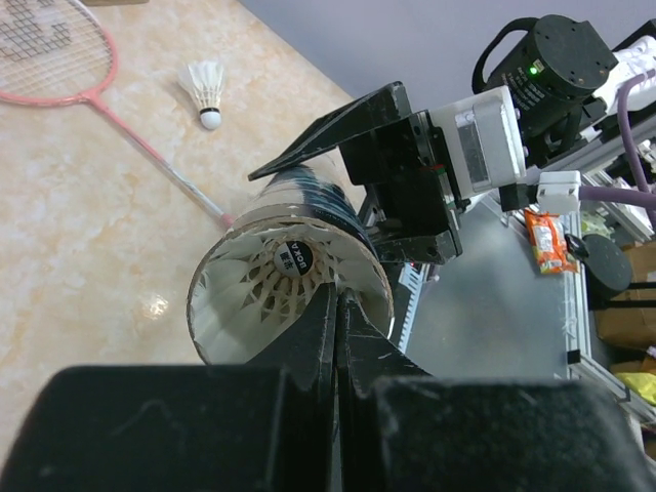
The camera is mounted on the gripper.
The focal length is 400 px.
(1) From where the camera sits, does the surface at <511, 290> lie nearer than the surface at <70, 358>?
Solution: no
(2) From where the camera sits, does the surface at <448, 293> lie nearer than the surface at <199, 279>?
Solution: no
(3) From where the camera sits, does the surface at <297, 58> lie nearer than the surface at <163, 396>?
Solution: no
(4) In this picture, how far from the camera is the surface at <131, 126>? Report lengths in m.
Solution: 0.494
